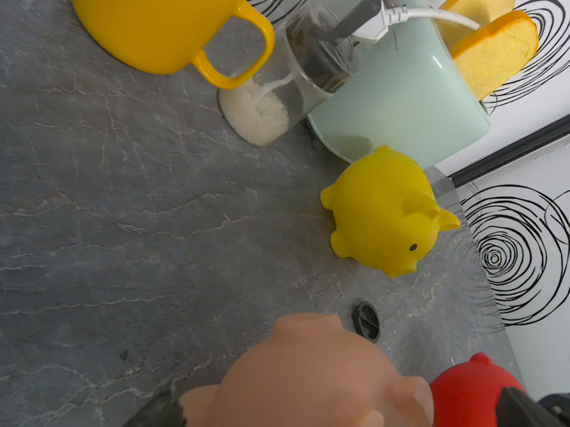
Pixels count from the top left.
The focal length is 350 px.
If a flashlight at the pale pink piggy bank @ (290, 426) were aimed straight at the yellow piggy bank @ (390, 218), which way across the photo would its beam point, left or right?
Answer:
right
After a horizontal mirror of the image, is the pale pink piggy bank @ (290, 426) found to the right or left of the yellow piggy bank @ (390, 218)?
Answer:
right
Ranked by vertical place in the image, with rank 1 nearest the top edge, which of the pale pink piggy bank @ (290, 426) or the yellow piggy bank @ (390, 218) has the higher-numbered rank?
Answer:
the pale pink piggy bank
